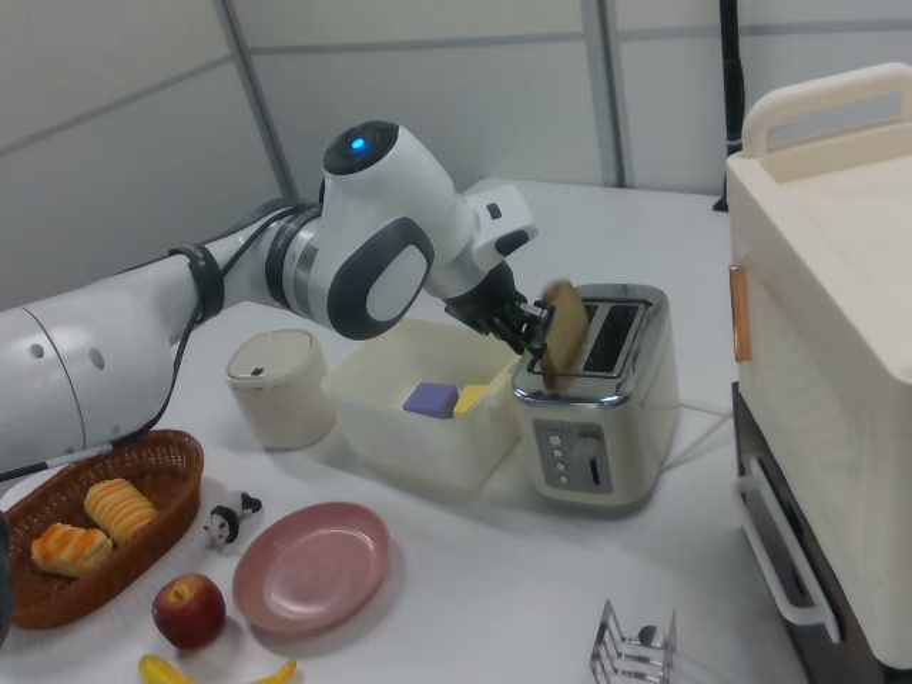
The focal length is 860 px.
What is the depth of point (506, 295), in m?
0.860
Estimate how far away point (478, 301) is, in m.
0.843
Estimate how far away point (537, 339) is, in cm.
91.3
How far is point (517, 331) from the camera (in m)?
0.914
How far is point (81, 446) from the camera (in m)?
0.575
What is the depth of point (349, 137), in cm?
72.5
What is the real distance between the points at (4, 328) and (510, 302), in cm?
46.7
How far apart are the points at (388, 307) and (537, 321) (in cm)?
20.6
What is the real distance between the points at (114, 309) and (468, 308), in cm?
36.0
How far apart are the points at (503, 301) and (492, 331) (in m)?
0.079
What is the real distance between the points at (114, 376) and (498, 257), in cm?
37.3
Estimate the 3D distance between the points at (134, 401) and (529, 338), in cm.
46.0
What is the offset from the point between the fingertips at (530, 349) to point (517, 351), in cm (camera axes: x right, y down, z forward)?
-1.5, 0.2, -0.2
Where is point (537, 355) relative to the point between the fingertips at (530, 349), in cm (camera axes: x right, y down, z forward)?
0.6, 0.6, -1.9
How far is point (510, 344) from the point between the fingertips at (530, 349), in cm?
2.9
